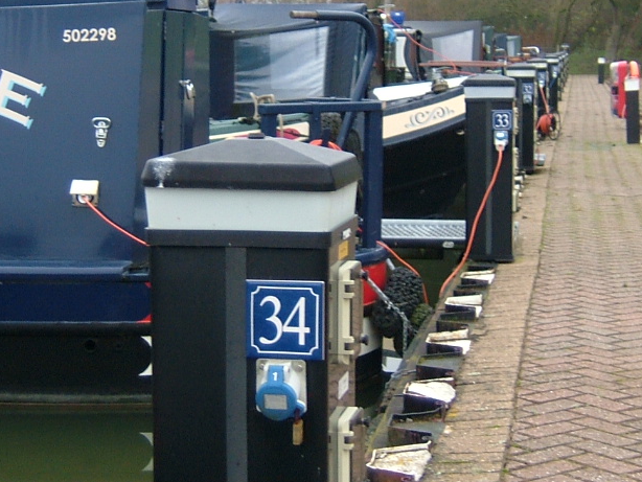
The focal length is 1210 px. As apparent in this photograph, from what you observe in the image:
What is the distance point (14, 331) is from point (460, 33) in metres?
16.8

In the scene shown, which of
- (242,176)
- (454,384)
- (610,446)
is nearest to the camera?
(242,176)

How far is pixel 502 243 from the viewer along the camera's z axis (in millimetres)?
8660

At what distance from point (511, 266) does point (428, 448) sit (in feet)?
13.4

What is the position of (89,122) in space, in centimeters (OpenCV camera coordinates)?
(-124, -63, 642)

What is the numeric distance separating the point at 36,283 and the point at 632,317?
3297 millimetres

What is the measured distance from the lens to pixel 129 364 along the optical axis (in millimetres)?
6569

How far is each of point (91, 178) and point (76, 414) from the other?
132 centimetres

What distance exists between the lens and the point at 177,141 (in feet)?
21.2

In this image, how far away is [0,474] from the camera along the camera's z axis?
248 inches

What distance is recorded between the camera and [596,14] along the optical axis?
52.6 meters

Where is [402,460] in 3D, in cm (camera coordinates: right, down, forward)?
(30, 81, 452)

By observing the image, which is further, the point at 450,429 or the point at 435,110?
the point at 435,110

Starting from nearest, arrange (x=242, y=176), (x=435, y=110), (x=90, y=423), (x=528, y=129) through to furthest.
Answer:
(x=242, y=176), (x=90, y=423), (x=435, y=110), (x=528, y=129)

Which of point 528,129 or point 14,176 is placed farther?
point 528,129

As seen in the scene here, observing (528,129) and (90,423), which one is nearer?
(90,423)

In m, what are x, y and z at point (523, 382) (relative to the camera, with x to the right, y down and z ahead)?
(0.92, 0.64, 5.57)

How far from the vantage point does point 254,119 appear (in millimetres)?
7847

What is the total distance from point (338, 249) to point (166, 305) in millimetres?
371

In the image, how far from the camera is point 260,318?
2.45 metres

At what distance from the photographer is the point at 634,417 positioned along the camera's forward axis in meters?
5.04

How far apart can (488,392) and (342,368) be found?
9.70 ft

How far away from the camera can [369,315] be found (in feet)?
22.3
